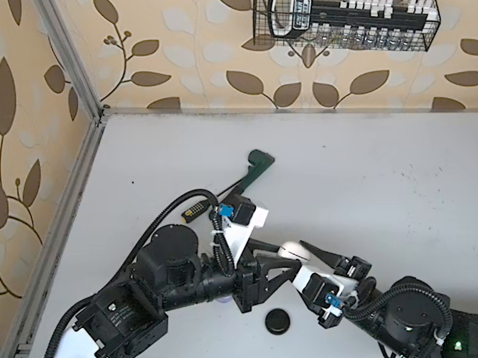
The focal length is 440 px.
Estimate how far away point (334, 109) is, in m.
1.26
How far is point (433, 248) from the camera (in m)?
0.97
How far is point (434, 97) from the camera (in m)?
1.23
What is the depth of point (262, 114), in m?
1.23
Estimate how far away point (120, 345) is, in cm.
49.3
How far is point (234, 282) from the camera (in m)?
0.59
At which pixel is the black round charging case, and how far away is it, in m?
(282, 325), 0.852 m
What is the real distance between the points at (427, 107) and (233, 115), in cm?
54.4
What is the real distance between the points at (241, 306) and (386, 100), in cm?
81.0
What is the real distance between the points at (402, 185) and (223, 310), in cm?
51.2
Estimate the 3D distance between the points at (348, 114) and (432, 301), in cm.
82.1
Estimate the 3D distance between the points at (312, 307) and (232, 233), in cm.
14.6
